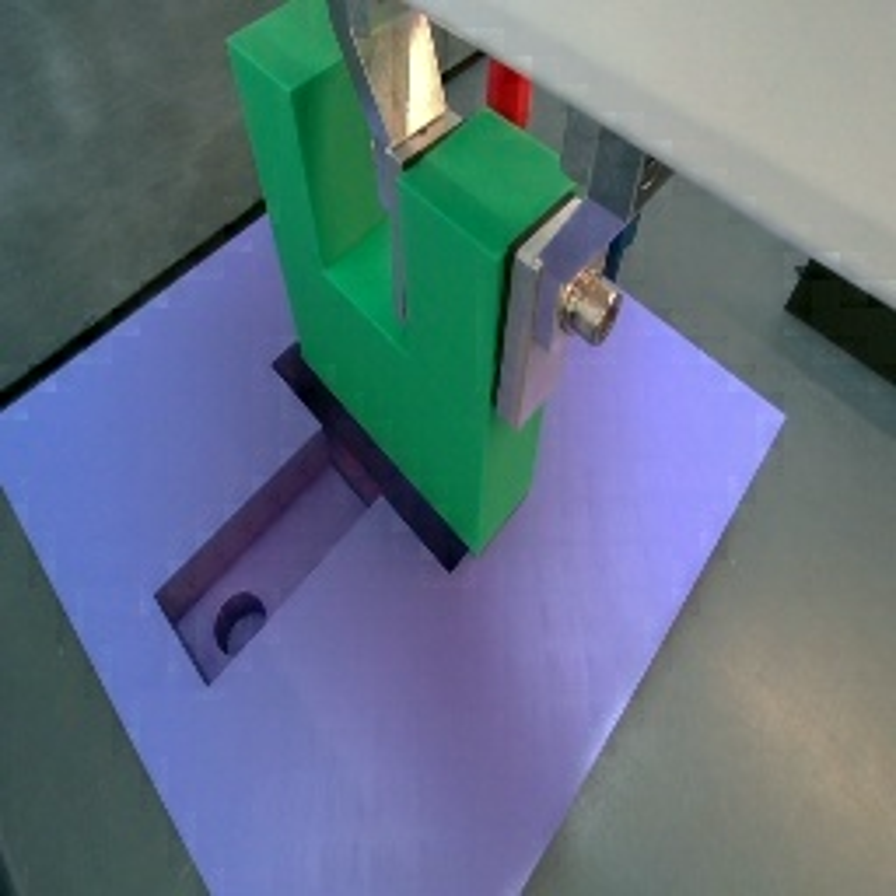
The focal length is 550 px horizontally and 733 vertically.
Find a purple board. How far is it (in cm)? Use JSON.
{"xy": [404, 722], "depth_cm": 16.8}
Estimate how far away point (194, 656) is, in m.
0.194
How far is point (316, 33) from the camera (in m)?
0.154
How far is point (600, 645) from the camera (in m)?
0.178
